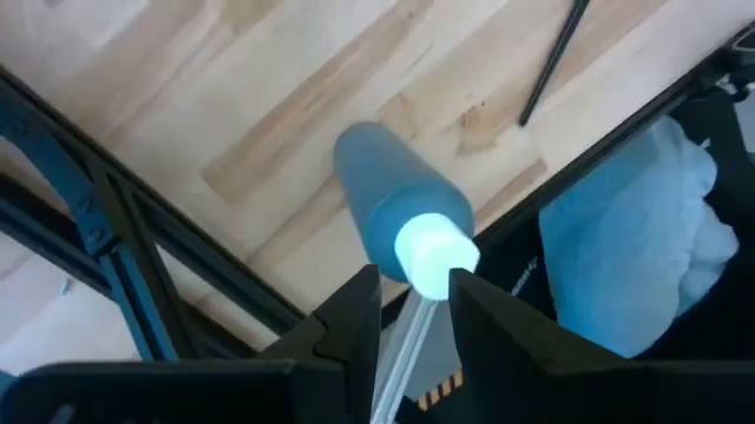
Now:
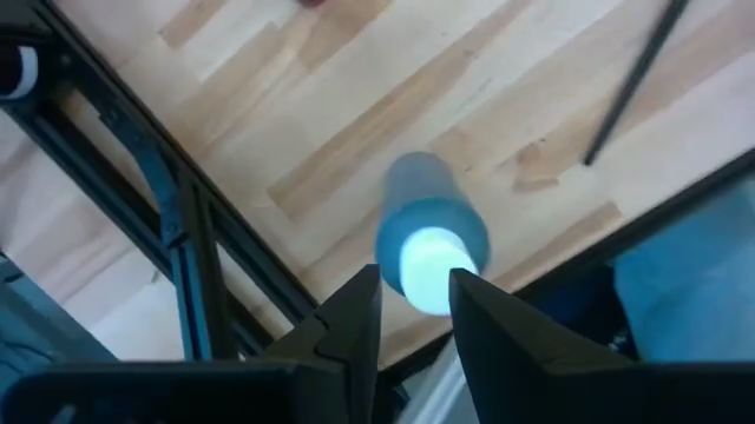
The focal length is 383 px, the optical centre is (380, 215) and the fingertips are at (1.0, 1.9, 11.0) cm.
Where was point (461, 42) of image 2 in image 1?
[404, 4]
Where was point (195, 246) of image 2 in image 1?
[133, 251]
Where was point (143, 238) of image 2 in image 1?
[49, 246]
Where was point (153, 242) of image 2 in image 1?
[65, 248]
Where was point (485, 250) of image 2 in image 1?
[470, 228]
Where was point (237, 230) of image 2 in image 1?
[170, 221]
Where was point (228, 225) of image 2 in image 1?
[158, 217]
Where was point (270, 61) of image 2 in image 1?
[188, 22]
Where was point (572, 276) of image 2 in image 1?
[507, 229]
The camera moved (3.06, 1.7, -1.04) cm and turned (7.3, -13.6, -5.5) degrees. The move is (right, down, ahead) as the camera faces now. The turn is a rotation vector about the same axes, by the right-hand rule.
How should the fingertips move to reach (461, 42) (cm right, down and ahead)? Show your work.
In image 1: (404, 4)
Lens distortion: small
With the camera's turn undone = (404, 4) rotated by (-7.3, 13.6, 5.5) degrees = (512, 63)
Shift in x = 512 - 461 = 51 px
Pixels from centre = 512 - 380 = 132 px
Depth = (focal length * move right - pixels from centre * move ahead) / shift = (383 * 3.06 - 132 * (-1.04)) / 51 = (1171.98 - (-137.28)) / 51 = 1309.26 / 51 = 25.7 cm
Right of the camera = (x - centre x) * depth / focal length = (461 - 380) * 25.7 / 383 = 5.4 cm
Down from the camera = (y - centre y) * depth / focal length = (42 - 215) * 25.7 / 383 = -11.6 cm
Offset = (right, down, depth) - fingertips = (5.4, -11.6, 25.7) - (1.0, 1.9, 11.0) = (4.4, -13.5, 14.7) cm
Is that point where the fingertips would close? no
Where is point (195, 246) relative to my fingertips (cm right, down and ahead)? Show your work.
In image 1: (133, 251)
Lens distortion: small
With the camera's turn undone = (133, 251) rotated by (-7.3, 13.6, 5.5) degrees = (240, 277)
Shift in x = 240 - 195 = 45 px
Pixels from centre = 240 - 380 = -140 px
Depth = (focal length * move right - pixels from centre * move ahead) / shift = (383 * 3.06 - (-140) * (-1.04)) / 45 = (1171.98 - 145.6) / 45 = 1026.38 / 45 = 22.8 cm
Right of the camera = (x - centre x) * depth / focal length = (195 - 380) * 22.8 / 383 = -11.0 cm
Down from the camera = (y - centre y) * depth / focal length = (246 - 215) * 22.8 / 383 = 1.8 cm
Offset = (right, down, depth) - fingertips = (-11.0, 1.8, 22.8) - (1.0, 1.9, 11.0) = (-12.0, -0.1, 11.8) cm
Is that point where the fingertips would close? no
